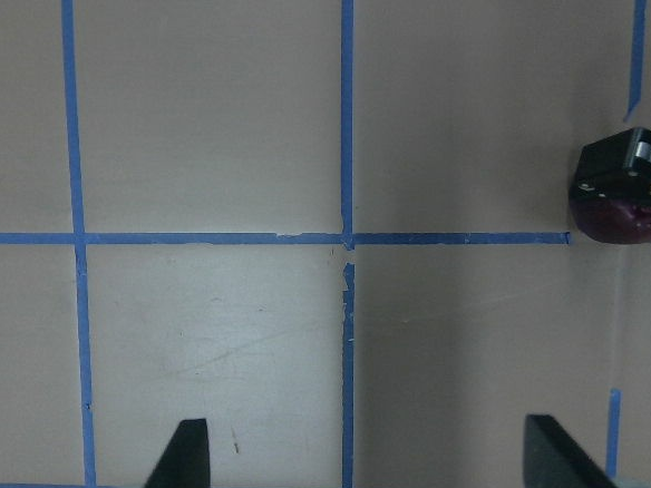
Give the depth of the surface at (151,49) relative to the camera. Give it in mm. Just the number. 437
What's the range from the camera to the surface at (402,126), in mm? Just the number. 441
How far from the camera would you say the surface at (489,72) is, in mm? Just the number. 435
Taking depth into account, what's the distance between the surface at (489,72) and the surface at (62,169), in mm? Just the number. 376
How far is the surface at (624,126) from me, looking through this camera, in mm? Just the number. 437
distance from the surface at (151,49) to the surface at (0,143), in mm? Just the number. 156
